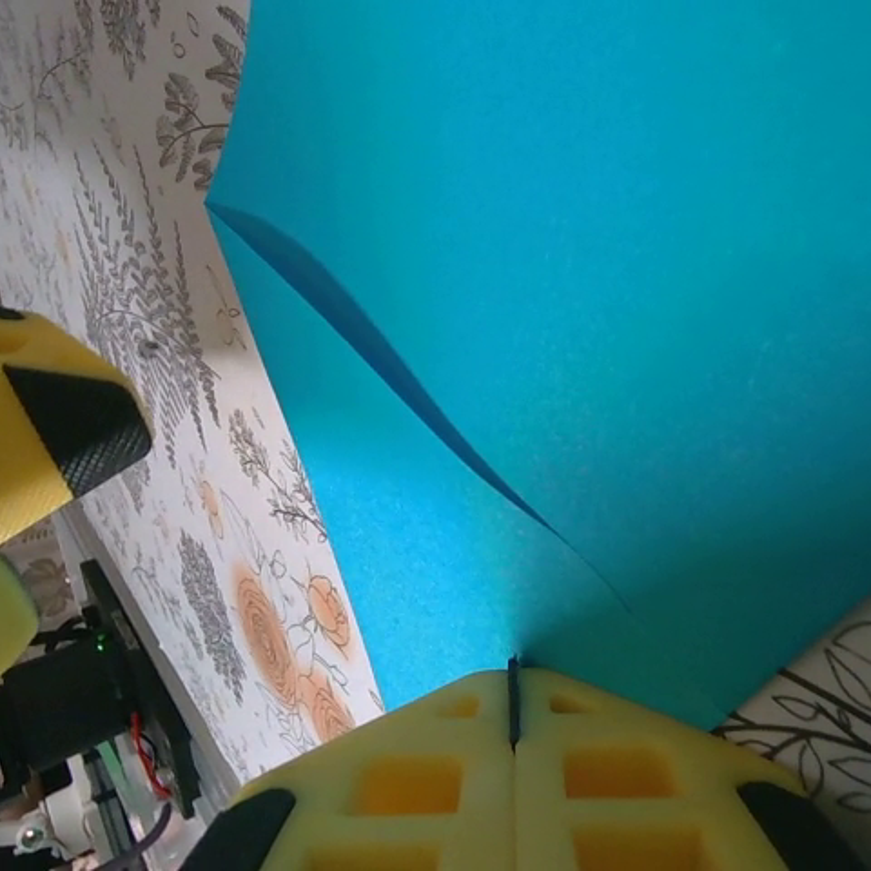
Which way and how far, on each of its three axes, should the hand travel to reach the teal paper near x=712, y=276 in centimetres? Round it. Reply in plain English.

2 centimeters right, 6 centimeters up and 1 centimeter back to reach the teal paper near x=712, y=276.

